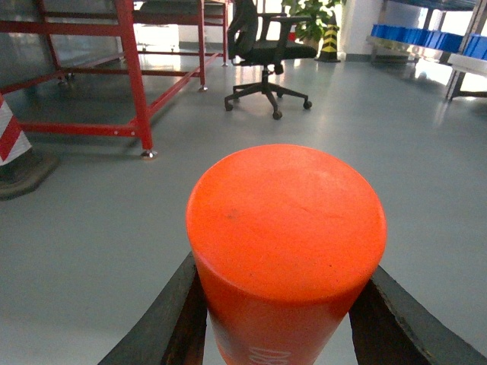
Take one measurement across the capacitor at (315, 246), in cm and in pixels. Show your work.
True size ~ 4.3 cm
Opposite edges: (199, 277), (386, 228)
Apparent size = sqrt((386 - 199)**2 + (277 - 228)**2) = 193 px
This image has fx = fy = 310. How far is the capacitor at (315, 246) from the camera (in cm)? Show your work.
Depth = focal length * true size / apparent size = 310 * 4.3 / 193 = 6.9 cm
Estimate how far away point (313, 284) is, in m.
0.061
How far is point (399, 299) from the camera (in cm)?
7.0
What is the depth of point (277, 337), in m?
0.071
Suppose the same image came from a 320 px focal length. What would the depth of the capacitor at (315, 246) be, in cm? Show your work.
Depth = focal length * true size / apparent size = 320 * 4.3 / 193 = 7.1 cm
